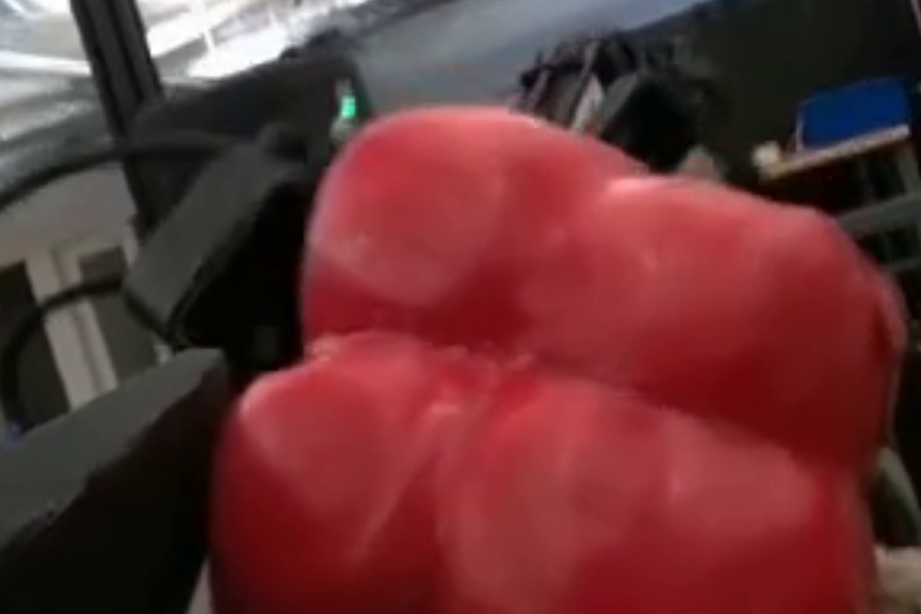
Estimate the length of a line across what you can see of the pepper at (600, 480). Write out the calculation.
Actual size ~ 5.4 cm
Edge pixels: (278, 371), (874, 574)
Size in the image = sqrt((874 - 278)**2 + (574 - 371)**2) = 630 px
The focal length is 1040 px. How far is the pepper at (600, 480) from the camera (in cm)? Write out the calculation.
Distance = focal length * actual size / size in the image = 1040 * 5.4 / 630 = 8.9 cm
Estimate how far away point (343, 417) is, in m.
0.089
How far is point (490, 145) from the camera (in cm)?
10.2
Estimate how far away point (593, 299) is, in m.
0.092
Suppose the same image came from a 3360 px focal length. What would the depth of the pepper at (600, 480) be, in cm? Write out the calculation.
Distance = focal length * actual size / size in the image = 3360 * 5.4 / 630 = 28.8 cm
